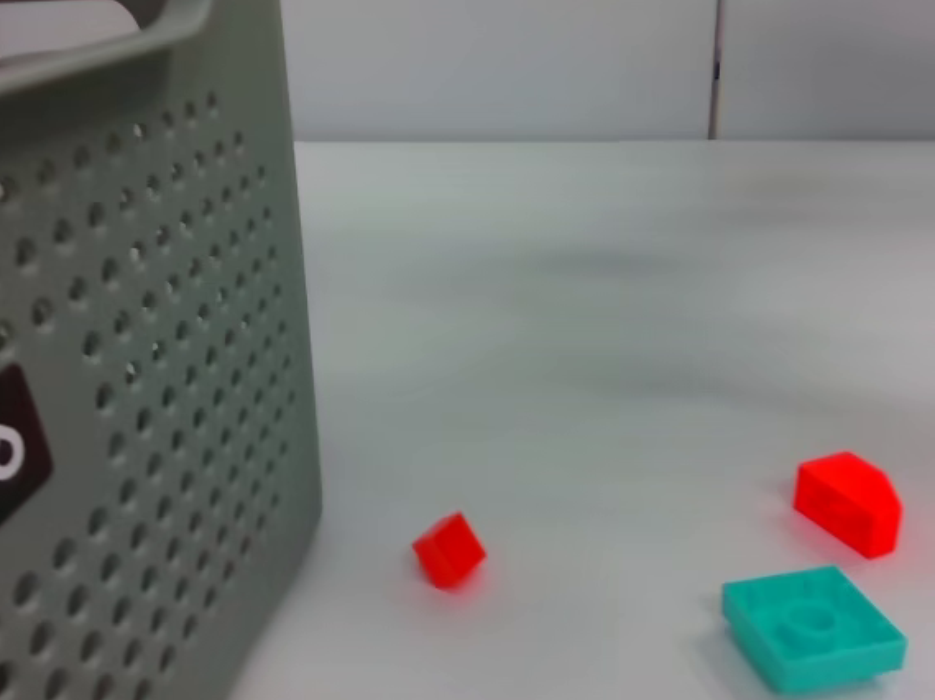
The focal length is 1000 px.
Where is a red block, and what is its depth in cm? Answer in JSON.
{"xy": [845, 493], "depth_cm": 29.3}
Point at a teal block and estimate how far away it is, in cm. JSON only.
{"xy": [809, 631], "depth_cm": 24.7}
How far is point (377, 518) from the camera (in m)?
0.32
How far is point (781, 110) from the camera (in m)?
0.74
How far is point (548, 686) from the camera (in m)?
0.25
